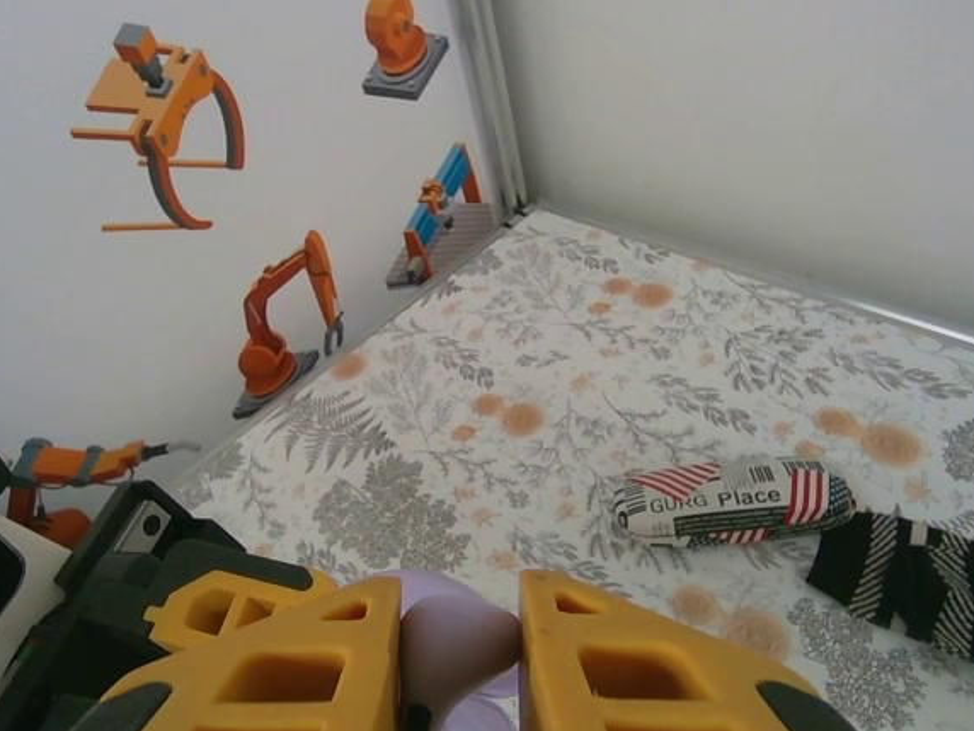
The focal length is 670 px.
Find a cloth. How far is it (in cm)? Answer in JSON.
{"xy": [918, 580], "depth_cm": 42.8}
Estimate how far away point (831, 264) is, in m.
0.672
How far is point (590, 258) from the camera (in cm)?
77.2
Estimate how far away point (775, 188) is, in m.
0.669
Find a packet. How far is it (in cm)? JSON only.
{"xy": [733, 500], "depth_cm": 47.4}
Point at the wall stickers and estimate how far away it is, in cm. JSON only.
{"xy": [166, 94], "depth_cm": 59.7}
